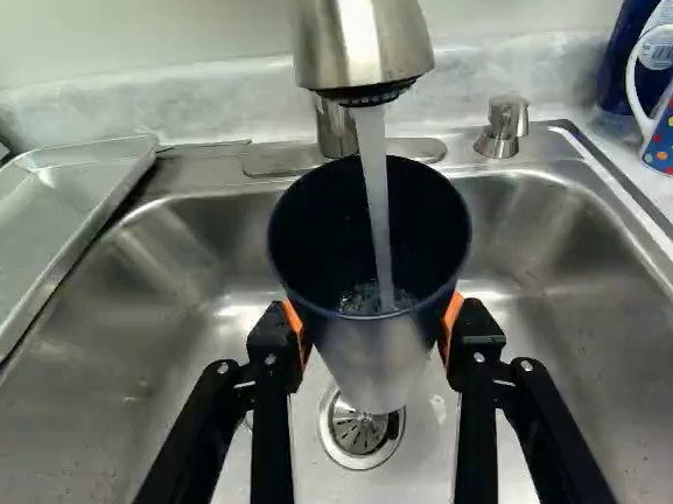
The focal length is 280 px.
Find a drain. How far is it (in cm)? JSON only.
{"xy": [357, 439], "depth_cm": 34.7}
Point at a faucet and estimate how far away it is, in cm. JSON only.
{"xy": [359, 39], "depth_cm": 9.1}
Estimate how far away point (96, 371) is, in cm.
27.4
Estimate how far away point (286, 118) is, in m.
0.396
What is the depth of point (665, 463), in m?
0.216
